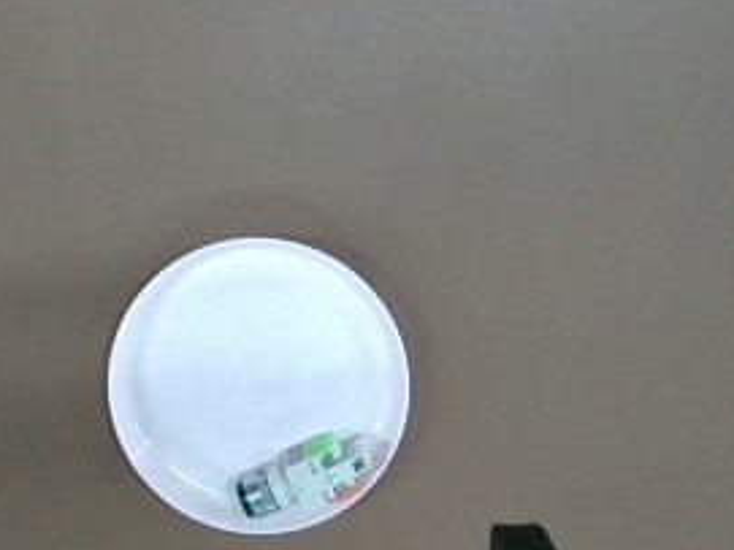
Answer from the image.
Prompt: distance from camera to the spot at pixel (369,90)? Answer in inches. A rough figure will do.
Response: 25 in from the camera.

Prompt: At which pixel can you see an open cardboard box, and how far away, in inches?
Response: I don't see the open cardboard box anywhere in the frame.

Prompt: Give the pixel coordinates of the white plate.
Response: (220,367)

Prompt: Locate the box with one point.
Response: I don't see any box in this image.

